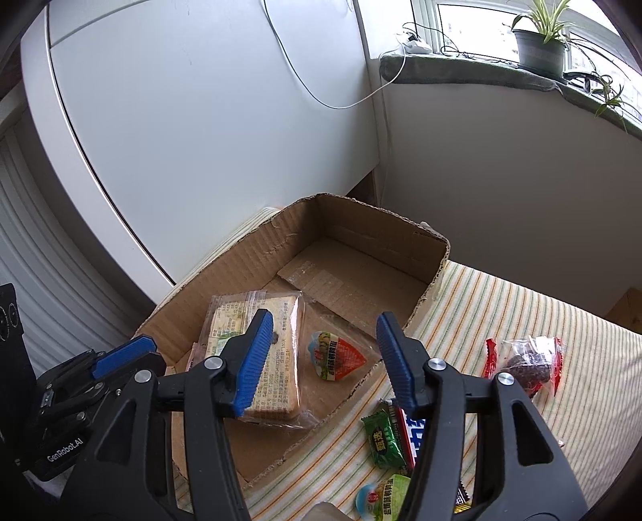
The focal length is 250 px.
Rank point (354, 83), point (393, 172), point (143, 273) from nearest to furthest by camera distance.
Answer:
point (143, 273)
point (354, 83)
point (393, 172)

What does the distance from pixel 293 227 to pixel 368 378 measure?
0.190 m

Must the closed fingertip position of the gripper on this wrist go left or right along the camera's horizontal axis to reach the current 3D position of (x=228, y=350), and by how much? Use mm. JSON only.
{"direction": "left", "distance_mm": 36}

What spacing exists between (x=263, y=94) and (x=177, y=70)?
15.0 centimetres

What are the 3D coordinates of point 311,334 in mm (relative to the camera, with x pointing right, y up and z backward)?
(-9, -72, -213)

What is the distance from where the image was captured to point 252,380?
0.080 metres

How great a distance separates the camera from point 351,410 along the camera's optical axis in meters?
0.164

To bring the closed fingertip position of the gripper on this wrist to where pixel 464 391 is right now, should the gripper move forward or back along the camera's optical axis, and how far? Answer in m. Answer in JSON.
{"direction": "back", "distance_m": 0.069}

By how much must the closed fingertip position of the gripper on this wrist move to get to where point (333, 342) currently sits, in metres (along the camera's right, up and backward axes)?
(0.007, -0.030, -0.048)

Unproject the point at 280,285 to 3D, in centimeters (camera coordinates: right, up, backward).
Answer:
(-4.6, -3.6, -26.5)

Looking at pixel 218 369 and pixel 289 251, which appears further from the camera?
pixel 289 251

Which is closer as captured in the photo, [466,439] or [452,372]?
[452,372]

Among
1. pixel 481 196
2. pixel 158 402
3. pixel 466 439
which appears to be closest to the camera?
pixel 158 402

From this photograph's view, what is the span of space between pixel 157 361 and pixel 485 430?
169 millimetres

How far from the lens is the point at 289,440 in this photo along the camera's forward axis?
14.8 centimetres

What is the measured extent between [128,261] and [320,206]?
9.96 inches

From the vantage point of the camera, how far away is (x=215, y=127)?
28.9 centimetres

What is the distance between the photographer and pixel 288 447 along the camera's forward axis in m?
0.144

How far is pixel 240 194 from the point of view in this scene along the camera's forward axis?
366 mm

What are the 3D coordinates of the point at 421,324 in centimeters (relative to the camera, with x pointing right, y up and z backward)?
(8.9, -6.4, -20.2)

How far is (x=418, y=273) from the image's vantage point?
226 millimetres

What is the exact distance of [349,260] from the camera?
26.8cm

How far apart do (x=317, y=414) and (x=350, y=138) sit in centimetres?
55.8

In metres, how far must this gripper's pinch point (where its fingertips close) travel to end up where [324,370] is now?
0.075

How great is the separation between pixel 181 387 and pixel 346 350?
0.132 m

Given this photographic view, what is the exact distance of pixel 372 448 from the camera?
0.135 m

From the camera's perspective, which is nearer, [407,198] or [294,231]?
[294,231]
